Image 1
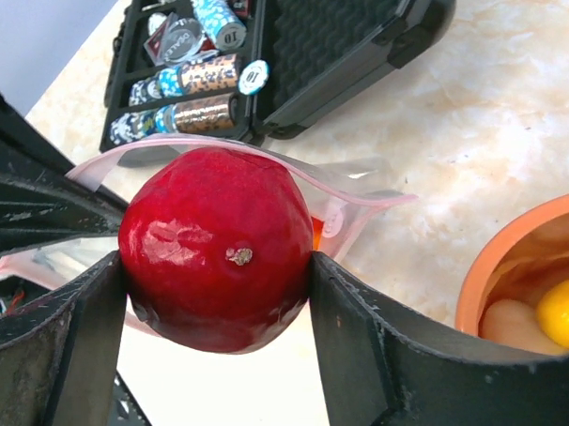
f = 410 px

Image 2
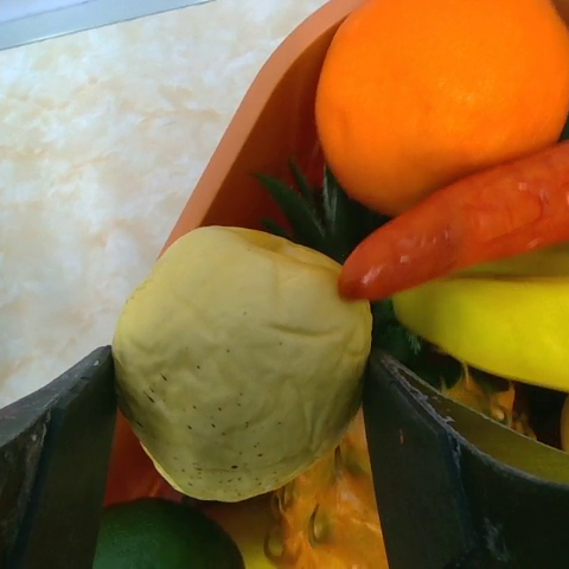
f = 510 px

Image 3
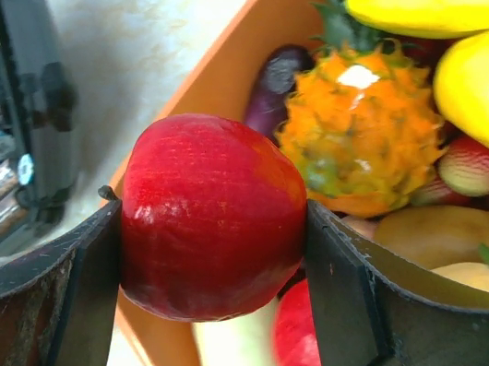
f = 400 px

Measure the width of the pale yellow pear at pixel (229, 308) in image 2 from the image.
About 6 centimetres
